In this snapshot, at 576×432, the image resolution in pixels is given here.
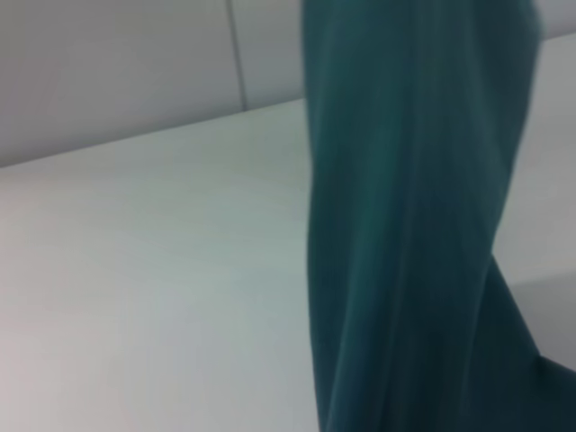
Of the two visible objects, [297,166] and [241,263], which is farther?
[297,166]

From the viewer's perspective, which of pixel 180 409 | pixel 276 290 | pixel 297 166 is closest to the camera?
pixel 180 409

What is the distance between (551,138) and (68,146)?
49.9 cm

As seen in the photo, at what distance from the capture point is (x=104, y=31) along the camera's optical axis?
54.0 centimetres

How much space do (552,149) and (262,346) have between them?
350mm

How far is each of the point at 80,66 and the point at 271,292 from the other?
1.108 ft

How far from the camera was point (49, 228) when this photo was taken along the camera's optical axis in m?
0.47

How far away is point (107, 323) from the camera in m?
0.36

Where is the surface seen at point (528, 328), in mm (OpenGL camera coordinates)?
(136, -65, -318)

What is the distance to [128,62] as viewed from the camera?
1.858 feet

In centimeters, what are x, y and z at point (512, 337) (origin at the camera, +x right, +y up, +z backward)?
(12.5, -6.8, -31.4)

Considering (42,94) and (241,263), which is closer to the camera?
(241,263)

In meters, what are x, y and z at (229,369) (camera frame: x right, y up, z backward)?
(-0.036, -0.086, -0.310)

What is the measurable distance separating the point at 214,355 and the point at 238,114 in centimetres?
39.9

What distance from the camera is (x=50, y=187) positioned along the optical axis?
53.6 cm

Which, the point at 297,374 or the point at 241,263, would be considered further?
the point at 241,263

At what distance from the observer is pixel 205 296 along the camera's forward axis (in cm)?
37.1

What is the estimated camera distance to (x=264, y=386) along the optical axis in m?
0.30

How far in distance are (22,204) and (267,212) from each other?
0.23m

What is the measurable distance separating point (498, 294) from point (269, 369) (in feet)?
0.50

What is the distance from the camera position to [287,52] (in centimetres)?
63.6

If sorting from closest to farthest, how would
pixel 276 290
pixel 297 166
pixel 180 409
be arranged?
pixel 180 409
pixel 276 290
pixel 297 166

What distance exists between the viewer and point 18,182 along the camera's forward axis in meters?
0.55
